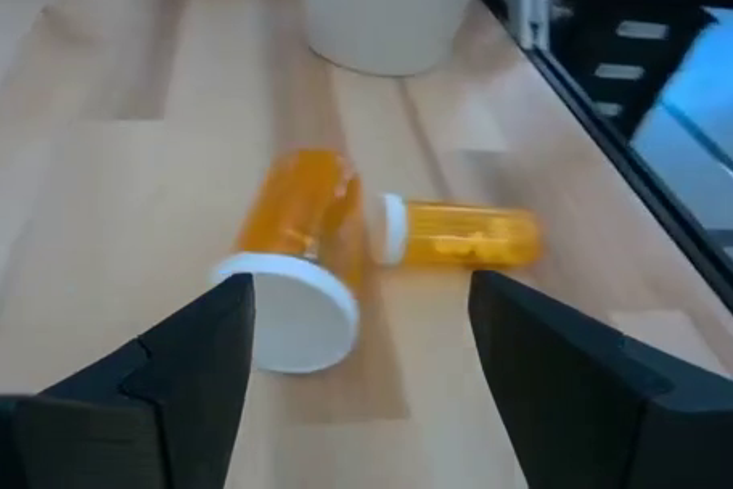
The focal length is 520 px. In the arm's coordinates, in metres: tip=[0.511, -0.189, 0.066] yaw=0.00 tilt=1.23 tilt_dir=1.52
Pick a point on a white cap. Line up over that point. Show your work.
White cap: at (306, 309)
Going straight down, the gripper lands at: (320, 440)
Error right in the image ≈ -0.008 m
Error up in the image ≈ 0.022 m
Image right, in the arm's axes = (cos(yaw), sin(yaw)) = (cos(0.00), sin(0.00)) = (1.000, 0.000)
Image up, in the arm's axes = (-sin(yaw), cos(yaw)) = (0.000, 1.000)
Move = error right × image right + error up × image up = -0.008 × (1.000, 0.000) + 0.022 × (0.000, 1.000) = (-0.008, 0.022) m
New position = tip + move = (0.511, -0.189) + (-0.008, 0.022) = (0.503, -0.167) m
Distance to move = √((-0.008)² + 0.022²) = 0.023 m
Already lined up (within 0.02 m)? 0.023 ≥ 0.02, so no
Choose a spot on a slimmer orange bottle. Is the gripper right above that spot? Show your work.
Slimmer orange bottle: at (425, 232)
Going straight down, the gripper lands at: (320, 440)
Error right in the image ≈ 0.038 m
Error up in the image ≈ 0.071 m
Image right, in the arm's axes = (cos(yaw), sin(yaw)) = (cos(0.00), sin(0.00)) = (1.000, 0.000)
Image up, in the arm's axes = (-sin(yaw), cos(yaw)) = (0.000, 1.000)
Move = error right × image right + error up × image up = 0.038 × (1.000, 0.000) + 0.071 × (0.000, 1.000) = (0.038, 0.071) m
New position = tip + move = (0.511, -0.189) + (0.038, 0.071) = (0.549, -0.118) m
Distance to move = √(0.038² + 0.071²) = 0.081 m
Lined up (within 0.02 m)? 0.081 ≥ 0.02, so no
